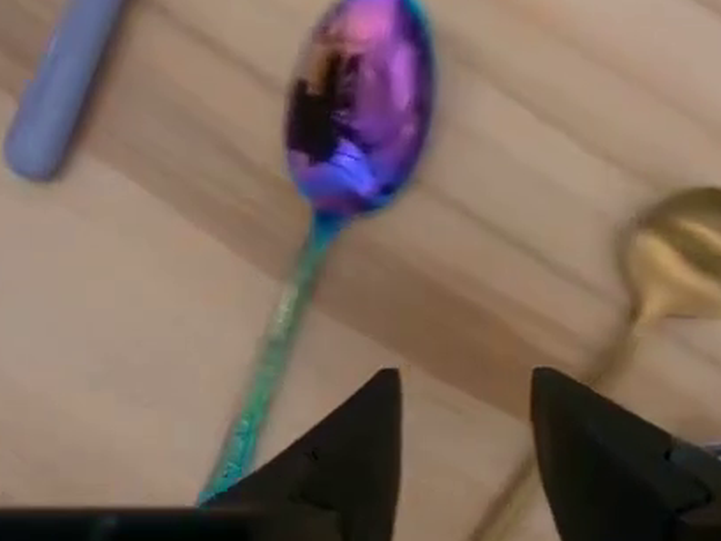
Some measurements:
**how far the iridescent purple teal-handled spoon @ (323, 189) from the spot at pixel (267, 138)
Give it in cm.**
3.2 centimetres.

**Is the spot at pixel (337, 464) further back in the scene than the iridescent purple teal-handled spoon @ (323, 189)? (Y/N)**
N.

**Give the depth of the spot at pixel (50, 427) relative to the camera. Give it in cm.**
19.3 centimetres.

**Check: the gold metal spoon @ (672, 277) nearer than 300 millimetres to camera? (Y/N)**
Y.

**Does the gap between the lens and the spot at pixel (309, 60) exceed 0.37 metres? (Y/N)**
N.

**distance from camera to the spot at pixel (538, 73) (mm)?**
174 millimetres.

